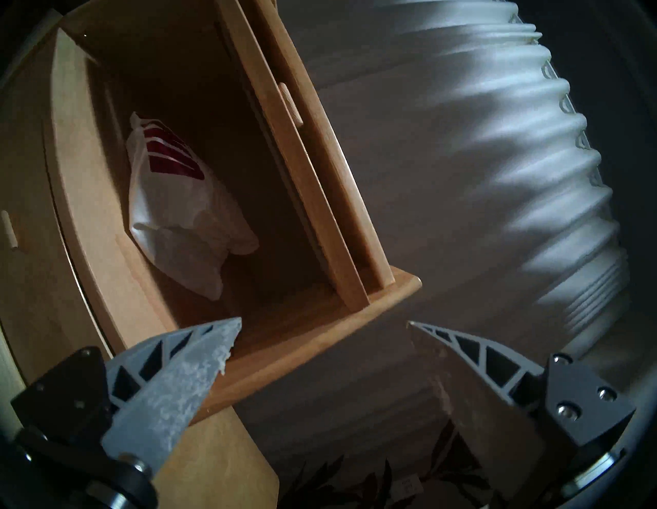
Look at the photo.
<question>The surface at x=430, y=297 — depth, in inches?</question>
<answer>Looks like 42.2 inches.</answer>
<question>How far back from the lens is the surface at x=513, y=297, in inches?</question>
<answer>Looks like 43.4 inches.</answer>
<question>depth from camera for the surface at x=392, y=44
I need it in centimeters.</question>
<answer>The camera is 102.1 centimeters from the surface at x=392, y=44.</answer>
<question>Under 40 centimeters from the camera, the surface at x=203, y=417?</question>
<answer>yep</answer>
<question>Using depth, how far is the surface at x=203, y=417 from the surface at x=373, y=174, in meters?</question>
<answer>Best guess: 1.055 meters.</answer>
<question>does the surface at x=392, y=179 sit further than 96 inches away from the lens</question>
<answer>nope</answer>
